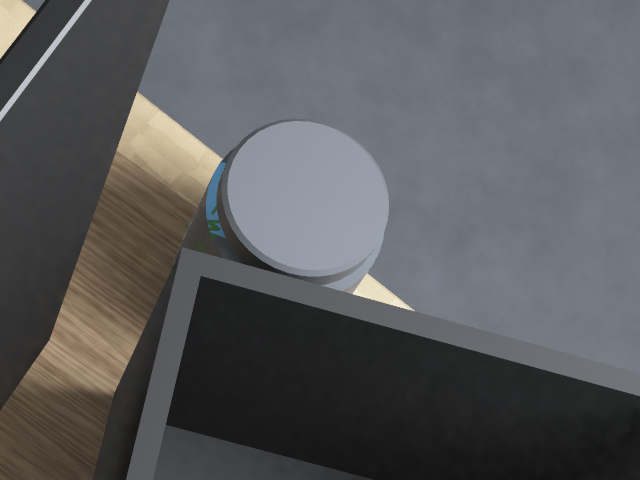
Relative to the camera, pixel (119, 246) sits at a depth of 96 centimetres.
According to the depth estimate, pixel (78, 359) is 94 centimetres from the camera.
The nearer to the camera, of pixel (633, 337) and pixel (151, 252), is pixel (151, 252).
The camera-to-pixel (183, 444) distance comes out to 93 centimetres.
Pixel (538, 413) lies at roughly 84 centimetres from the camera.
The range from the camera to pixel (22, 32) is 45 centimetres.
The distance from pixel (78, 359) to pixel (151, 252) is 6 centimetres.
